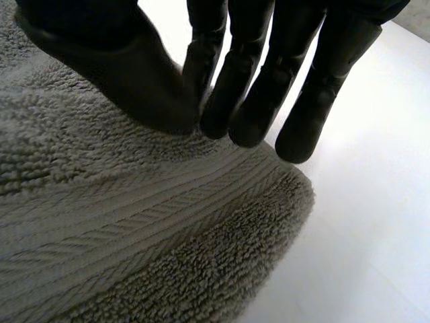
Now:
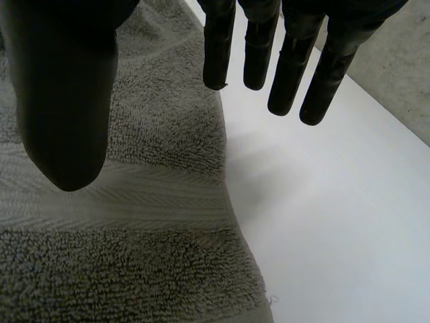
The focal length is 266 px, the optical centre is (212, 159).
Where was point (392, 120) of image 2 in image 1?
[397, 29]
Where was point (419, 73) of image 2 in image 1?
out of view
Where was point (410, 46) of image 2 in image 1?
out of view
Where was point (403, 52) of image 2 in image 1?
out of view
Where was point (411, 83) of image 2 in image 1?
out of view
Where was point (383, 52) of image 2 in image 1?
out of view
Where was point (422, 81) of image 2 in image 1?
out of view
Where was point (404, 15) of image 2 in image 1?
out of view
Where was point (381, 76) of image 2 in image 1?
out of view
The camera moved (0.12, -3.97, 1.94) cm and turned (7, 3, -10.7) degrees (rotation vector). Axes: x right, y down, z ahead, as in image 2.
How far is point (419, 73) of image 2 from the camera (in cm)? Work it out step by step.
Same point in image 1: out of view, so can't triangulate
Depth ≈ 50.8 cm
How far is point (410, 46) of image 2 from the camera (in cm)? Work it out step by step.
Same point in image 1: out of view, so can't triangulate
Depth ≈ 50.8 cm
